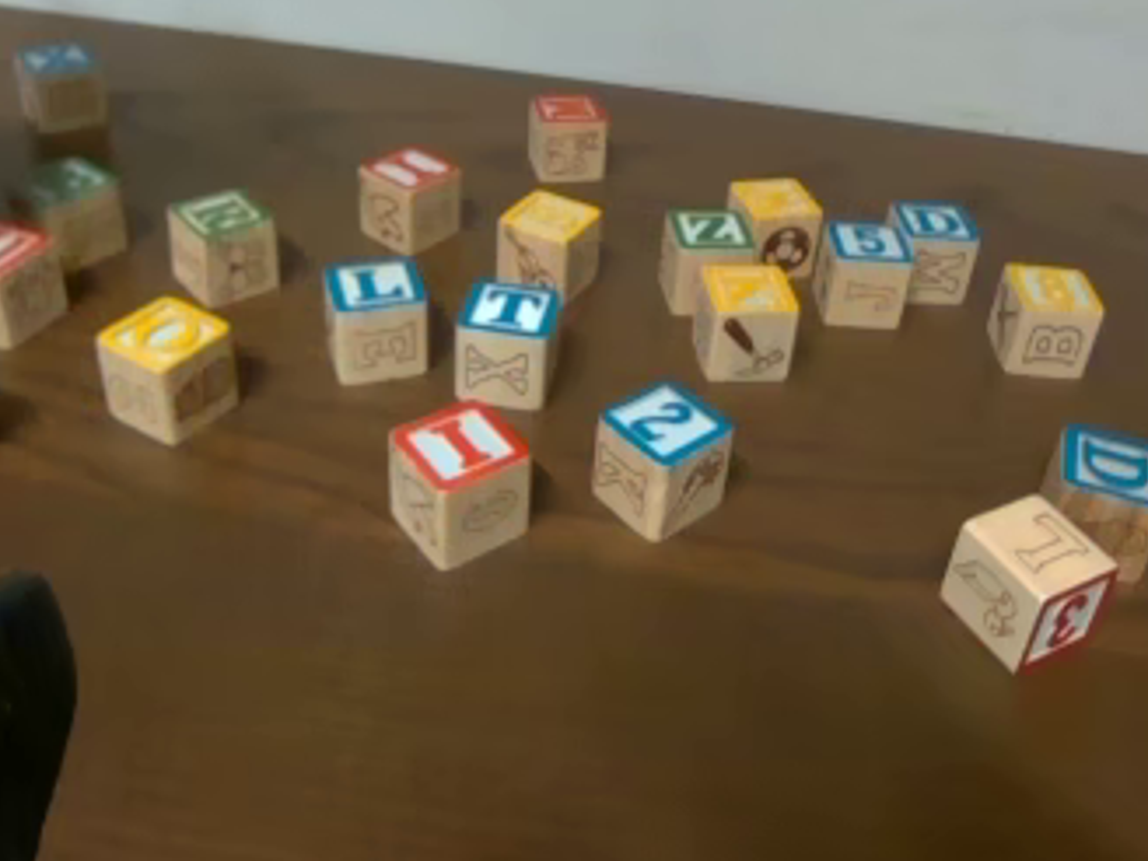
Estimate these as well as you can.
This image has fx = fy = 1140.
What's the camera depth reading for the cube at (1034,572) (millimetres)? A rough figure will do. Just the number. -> 297
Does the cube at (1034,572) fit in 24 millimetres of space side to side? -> No
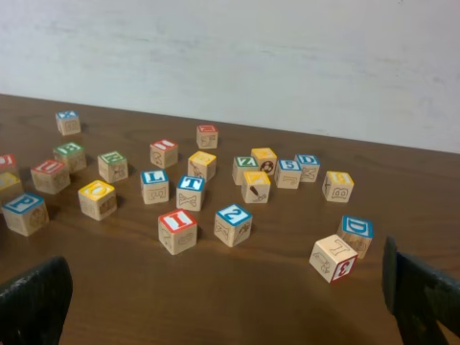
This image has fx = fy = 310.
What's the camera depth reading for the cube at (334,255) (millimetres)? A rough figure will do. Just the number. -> 297
